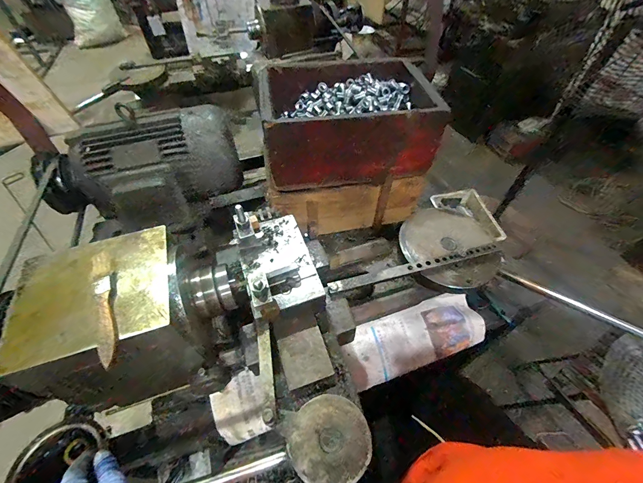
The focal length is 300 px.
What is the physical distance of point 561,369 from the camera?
652 mm

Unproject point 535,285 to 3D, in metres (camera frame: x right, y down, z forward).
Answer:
(0.389, 0.080, 0.548)

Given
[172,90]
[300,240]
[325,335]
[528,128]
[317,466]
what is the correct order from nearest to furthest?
1. [317,466]
2. [325,335]
3. [300,240]
4. [172,90]
5. [528,128]

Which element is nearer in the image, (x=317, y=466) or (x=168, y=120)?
(x=317, y=466)

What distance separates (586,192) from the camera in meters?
1.86

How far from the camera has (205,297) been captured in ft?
1.34

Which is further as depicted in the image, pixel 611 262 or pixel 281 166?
pixel 611 262

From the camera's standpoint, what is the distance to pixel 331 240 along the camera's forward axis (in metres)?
0.75

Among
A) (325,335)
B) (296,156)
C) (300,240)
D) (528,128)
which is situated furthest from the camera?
(528,128)

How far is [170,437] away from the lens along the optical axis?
55.4 centimetres

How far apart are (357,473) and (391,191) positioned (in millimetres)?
543

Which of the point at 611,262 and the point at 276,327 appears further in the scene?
the point at 611,262

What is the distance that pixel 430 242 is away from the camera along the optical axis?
594mm

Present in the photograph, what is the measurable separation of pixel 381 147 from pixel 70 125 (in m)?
0.74

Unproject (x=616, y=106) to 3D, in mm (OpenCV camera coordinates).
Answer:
(1648, -752, 1686)

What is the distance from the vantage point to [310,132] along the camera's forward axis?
55.6cm

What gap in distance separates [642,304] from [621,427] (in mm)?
1393

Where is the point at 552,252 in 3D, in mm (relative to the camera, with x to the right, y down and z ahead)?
(1401, 69, 1829)

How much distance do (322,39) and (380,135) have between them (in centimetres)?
80.2

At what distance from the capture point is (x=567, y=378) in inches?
25.24

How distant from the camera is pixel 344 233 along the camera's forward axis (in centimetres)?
77.0

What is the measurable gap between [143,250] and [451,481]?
50.2cm

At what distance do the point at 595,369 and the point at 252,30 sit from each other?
4.676 feet
